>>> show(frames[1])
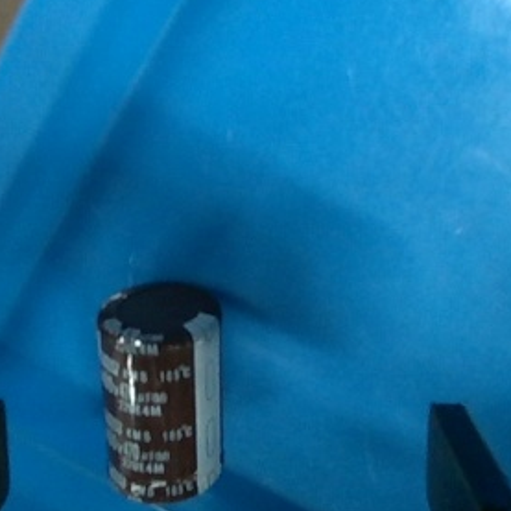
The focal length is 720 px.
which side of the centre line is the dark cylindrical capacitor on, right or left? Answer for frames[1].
Left.
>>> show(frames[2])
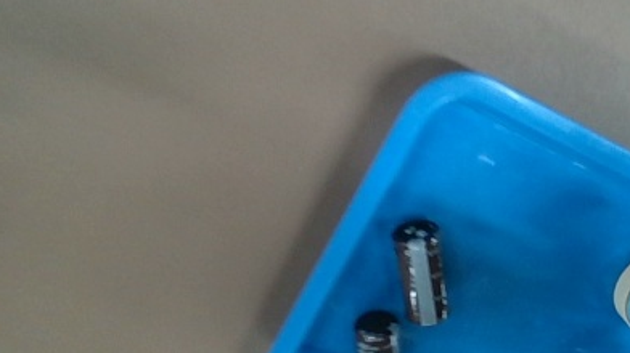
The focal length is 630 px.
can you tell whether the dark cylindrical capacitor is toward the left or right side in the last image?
Right.
